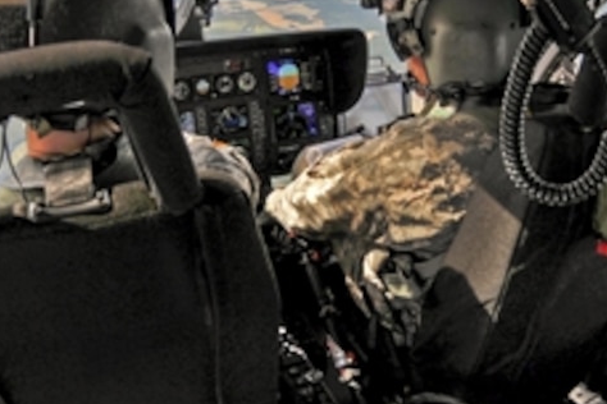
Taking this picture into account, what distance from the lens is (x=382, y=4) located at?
280 centimetres

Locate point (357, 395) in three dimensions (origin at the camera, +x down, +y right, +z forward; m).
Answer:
(0.65, 0.19, 2.85)

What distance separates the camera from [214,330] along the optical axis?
1.83 meters

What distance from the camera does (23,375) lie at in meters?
1.78

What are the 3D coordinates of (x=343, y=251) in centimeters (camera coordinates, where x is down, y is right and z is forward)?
(16, 14, 282)

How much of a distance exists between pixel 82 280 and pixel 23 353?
217 mm

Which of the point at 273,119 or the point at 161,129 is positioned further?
the point at 273,119

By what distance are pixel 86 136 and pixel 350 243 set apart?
1216 millimetres

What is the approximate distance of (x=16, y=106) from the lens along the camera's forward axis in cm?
134

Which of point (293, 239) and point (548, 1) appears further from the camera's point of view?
point (293, 239)

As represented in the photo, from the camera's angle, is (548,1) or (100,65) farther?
(548,1)

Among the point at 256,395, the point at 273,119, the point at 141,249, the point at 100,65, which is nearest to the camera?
the point at 100,65

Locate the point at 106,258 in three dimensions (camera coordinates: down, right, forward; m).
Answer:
(0.11, -0.37, 1.64)

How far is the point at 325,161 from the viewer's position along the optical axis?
2756mm

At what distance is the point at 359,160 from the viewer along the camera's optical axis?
263 centimetres

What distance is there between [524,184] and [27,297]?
1.18 metres

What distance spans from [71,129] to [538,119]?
1139 mm

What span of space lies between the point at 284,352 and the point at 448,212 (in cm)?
89

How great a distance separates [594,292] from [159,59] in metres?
1.45

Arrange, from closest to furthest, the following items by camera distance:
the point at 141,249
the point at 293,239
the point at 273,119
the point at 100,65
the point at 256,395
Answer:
1. the point at 100,65
2. the point at 141,249
3. the point at 256,395
4. the point at 293,239
5. the point at 273,119

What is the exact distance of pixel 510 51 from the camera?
255 centimetres

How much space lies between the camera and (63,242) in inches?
62.8

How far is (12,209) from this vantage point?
161 cm
